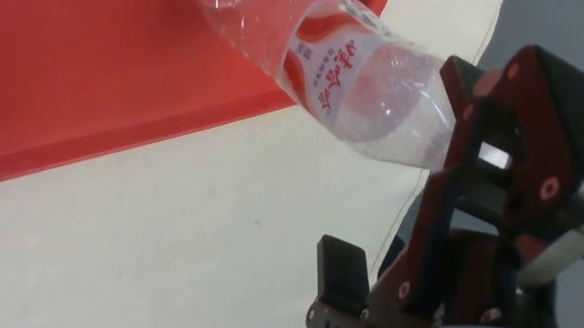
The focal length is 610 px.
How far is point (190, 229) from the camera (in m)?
0.56
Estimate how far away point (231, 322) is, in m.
0.73
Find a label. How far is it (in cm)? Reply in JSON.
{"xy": [338, 34], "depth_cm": 30.3}
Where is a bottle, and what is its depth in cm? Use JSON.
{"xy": [370, 85], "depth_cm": 29.4}
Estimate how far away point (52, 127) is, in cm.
39.0
